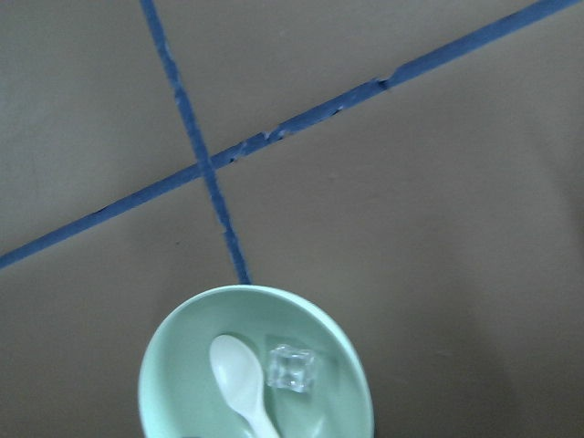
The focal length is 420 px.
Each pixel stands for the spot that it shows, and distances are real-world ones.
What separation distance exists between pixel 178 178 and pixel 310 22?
0.438 ft

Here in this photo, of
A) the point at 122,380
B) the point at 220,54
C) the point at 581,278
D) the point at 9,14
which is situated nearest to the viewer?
the point at 581,278

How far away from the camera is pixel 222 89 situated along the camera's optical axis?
0.917ft

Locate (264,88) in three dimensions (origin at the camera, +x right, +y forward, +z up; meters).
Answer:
(-0.018, 0.271, 0.083)

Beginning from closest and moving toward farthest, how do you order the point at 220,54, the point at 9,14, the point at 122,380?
the point at 220,54
the point at 122,380
the point at 9,14

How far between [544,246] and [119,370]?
11.50 inches

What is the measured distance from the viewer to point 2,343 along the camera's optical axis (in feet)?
1.119

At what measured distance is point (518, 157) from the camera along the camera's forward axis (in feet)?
0.760

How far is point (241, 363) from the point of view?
0.257m

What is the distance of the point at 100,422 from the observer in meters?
0.315

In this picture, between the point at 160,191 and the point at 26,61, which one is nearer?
the point at 160,191

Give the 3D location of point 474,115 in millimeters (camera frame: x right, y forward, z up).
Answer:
(102, 237, 58)

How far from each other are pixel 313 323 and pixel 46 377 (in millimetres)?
229

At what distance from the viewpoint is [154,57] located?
0.963ft

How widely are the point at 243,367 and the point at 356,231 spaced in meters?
0.108

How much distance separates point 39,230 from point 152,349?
16.0 cm

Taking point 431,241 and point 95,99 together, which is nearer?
point 431,241

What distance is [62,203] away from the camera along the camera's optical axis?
12.58 inches

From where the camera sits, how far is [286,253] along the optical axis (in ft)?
0.886

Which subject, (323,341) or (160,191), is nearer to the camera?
(323,341)

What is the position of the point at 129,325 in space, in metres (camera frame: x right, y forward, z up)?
(-0.119, 0.306, -0.078)

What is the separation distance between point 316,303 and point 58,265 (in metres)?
0.203

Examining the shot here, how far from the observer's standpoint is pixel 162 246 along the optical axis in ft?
0.970
